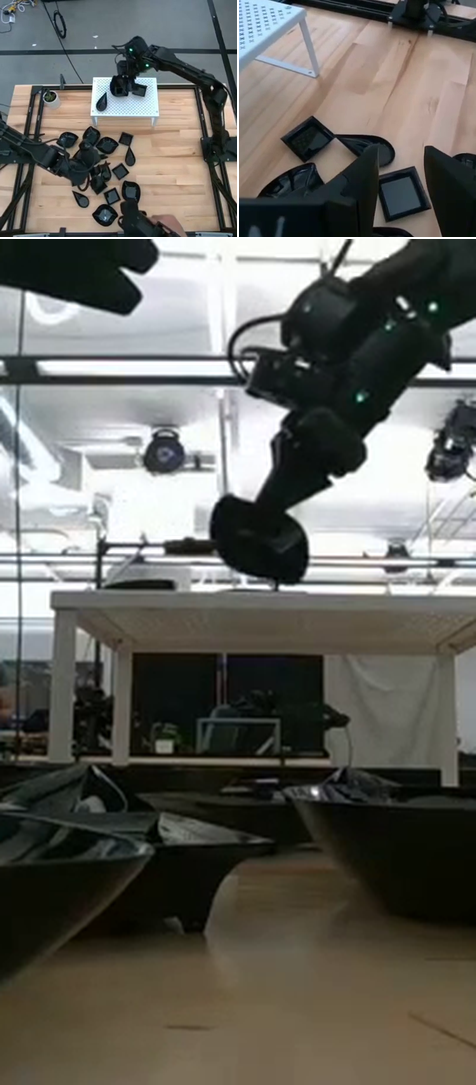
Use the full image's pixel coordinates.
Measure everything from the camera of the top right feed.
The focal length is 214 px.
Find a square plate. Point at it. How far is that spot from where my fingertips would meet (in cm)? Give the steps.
Where the fingertips would meet: at (403, 158), depth ≈ 11.0 cm
Square plate: at (400, 193), depth ≈ 29.8 cm
Ahead = object depth - fingertip depth = 29.8 - 11.0 = 18.8 cm
Right of the fingertips ≈ 1.4 cm
Down from the fingertips ≈ 8.2 cm
Straight-line distance = √(ahead² + right² + down²) = √(18.8² + 1.4² + 8.2²) = 20.6 cm
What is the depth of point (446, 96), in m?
0.425
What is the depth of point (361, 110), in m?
0.397
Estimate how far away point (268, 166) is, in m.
0.324
